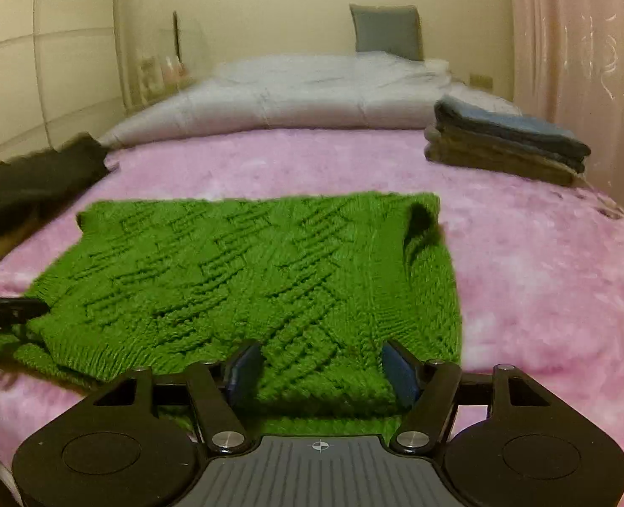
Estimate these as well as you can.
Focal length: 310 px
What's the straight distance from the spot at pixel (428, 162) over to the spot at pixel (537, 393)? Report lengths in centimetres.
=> 57.6 cm
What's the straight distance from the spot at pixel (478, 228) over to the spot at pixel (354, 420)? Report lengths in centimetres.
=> 27.3 cm
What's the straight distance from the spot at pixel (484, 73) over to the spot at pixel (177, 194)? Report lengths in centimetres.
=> 200.8 cm
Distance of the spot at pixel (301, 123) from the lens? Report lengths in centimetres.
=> 86.6 cm
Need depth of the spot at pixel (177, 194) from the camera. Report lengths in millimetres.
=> 500 mm
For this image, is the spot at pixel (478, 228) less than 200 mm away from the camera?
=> No
